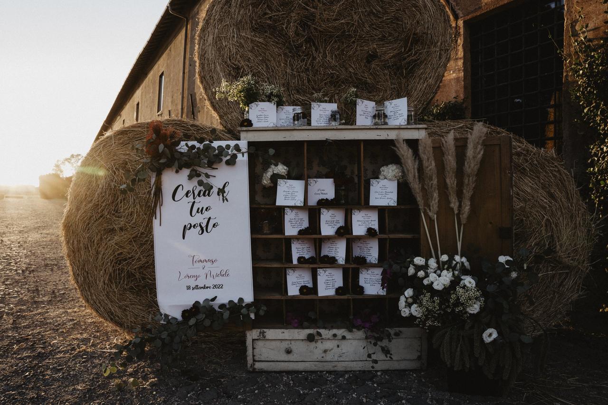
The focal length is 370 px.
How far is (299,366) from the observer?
9.36ft

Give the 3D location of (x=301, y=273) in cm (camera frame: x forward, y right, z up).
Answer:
(301, -2, -58)

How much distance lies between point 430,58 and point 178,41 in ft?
26.6

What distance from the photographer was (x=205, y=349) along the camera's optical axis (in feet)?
10.7

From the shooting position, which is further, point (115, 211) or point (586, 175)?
point (586, 175)

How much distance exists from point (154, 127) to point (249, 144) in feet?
2.34

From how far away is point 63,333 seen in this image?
3.51 metres

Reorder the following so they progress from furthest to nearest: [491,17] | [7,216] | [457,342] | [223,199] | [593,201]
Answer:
1. [7,216]
2. [491,17]
3. [593,201]
4. [223,199]
5. [457,342]

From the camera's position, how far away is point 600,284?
3.68 metres

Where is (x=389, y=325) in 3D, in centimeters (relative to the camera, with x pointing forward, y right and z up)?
(287, 67, -96)

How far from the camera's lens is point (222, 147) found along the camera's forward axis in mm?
2797

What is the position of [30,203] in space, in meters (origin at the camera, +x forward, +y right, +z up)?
(26.70, -19.81, -0.10)

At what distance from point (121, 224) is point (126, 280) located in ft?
1.56

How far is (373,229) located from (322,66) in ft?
5.81

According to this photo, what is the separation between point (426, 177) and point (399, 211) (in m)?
0.71

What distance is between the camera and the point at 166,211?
2828 millimetres

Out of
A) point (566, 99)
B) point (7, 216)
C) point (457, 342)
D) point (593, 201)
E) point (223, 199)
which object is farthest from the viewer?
point (7, 216)

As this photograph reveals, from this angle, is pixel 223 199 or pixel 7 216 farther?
pixel 7 216

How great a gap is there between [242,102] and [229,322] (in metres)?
1.79

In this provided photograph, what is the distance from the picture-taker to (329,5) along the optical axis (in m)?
3.57

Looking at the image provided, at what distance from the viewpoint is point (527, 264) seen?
2.94 metres

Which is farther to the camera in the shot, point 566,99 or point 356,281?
point 566,99

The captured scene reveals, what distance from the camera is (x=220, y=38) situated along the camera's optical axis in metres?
3.46
